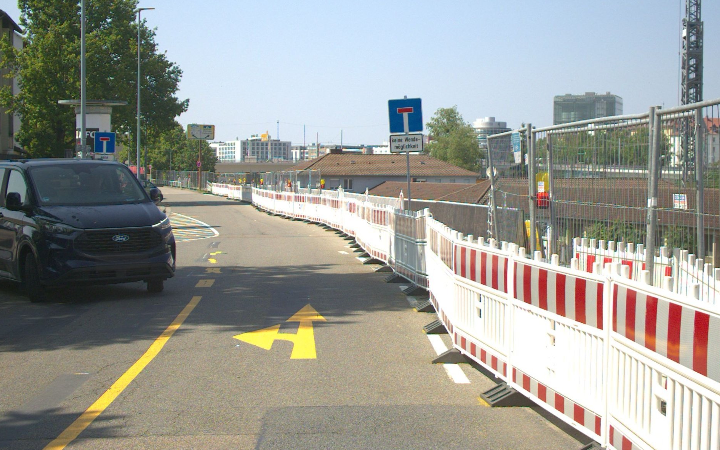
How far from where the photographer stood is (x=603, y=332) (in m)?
7.29

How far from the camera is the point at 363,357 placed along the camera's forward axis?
11815mm

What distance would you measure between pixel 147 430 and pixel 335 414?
1.29m

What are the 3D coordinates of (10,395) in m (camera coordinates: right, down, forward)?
(-2.67, 1.29, 10.09)

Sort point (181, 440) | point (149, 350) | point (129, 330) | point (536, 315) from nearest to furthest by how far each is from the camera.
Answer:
point (181, 440), point (536, 315), point (149, 350), point (129, 330)

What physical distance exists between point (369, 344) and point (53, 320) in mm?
4771

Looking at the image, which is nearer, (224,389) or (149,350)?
(224,389)

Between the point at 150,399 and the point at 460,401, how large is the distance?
2.26 meters

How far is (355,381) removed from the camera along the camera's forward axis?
1045cm

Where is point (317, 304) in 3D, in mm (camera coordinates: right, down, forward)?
(-528, 998, 16591)

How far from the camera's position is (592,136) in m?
10.2

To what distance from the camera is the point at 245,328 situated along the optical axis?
46.7ft

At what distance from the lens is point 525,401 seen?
8.99 meters

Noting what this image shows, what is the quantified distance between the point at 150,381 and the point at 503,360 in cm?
291

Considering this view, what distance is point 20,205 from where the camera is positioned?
18.4 m

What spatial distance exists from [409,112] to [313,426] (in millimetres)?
15089

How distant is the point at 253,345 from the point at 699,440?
25.1 feet

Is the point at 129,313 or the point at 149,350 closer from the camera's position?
the point at 149,350

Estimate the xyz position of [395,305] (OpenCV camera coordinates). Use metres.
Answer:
(0.45, 1.00, 16.52)

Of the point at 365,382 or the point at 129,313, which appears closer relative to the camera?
the point at 365,382

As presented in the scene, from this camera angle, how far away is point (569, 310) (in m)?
7.97

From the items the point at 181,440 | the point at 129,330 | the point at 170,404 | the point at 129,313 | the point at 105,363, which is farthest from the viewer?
the point at 129,313

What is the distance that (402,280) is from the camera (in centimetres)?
1965
